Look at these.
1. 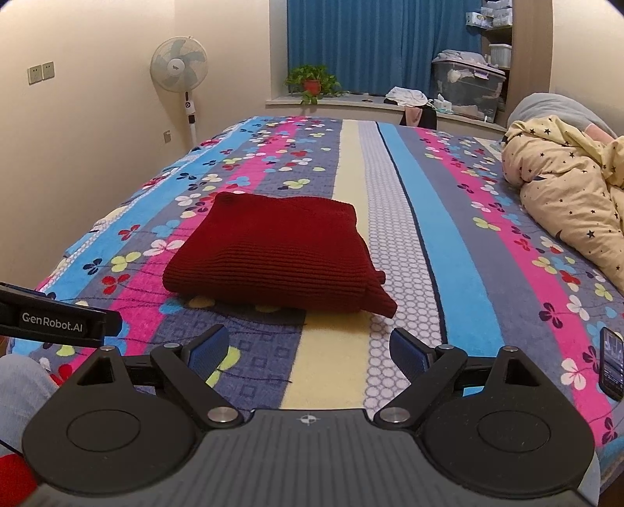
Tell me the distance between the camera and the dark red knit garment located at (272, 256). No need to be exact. 38 cm
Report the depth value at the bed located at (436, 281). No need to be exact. 46 cm
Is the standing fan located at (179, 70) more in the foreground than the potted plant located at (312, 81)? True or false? true
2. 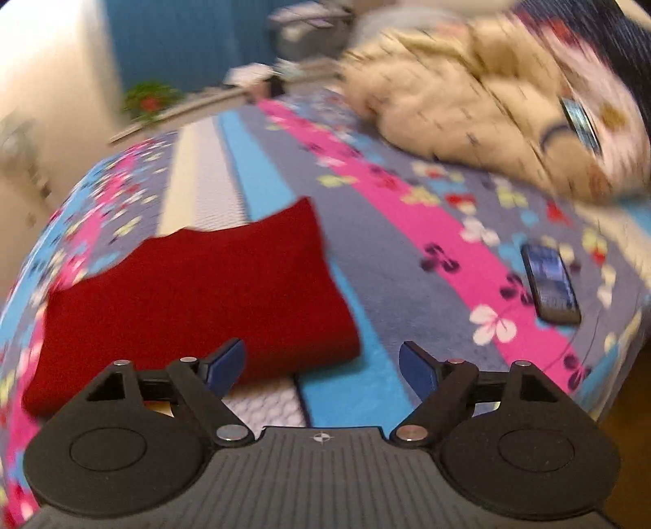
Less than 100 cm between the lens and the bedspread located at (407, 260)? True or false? true
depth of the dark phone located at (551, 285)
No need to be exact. 34 cm
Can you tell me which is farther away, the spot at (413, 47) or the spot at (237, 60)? the spot at (237, 60)
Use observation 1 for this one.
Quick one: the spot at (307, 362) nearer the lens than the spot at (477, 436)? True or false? false
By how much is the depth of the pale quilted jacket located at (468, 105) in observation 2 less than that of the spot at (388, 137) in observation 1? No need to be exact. 70 cm
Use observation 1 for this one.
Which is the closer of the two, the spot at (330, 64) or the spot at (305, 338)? the spot at (305, 338)
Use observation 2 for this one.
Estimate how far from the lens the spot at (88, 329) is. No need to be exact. 36 cm
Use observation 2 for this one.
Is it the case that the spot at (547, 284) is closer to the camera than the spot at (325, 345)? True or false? false
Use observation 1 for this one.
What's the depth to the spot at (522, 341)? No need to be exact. 35 cm
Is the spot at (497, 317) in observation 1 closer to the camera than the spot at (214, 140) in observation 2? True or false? true
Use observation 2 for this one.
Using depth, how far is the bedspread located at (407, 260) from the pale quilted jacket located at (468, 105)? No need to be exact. 43 cm
